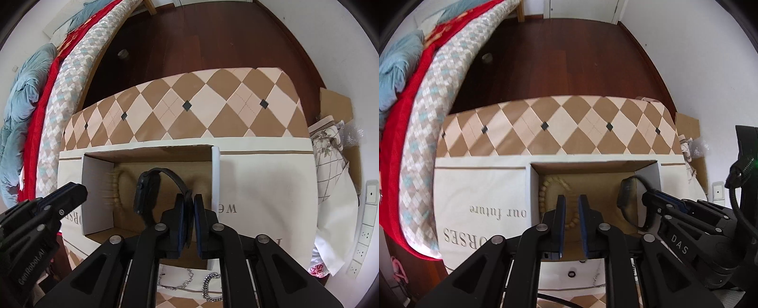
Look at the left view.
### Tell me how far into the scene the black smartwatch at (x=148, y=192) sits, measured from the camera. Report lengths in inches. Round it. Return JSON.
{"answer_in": 4}

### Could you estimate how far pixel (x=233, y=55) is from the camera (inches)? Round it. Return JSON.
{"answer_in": 28}

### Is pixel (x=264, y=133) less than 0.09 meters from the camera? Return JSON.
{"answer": false}

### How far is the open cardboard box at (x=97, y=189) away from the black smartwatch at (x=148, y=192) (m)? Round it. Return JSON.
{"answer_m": 0.13}

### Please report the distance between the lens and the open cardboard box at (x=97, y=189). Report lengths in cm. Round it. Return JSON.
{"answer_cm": 19}

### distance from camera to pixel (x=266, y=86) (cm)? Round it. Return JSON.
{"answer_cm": 19}

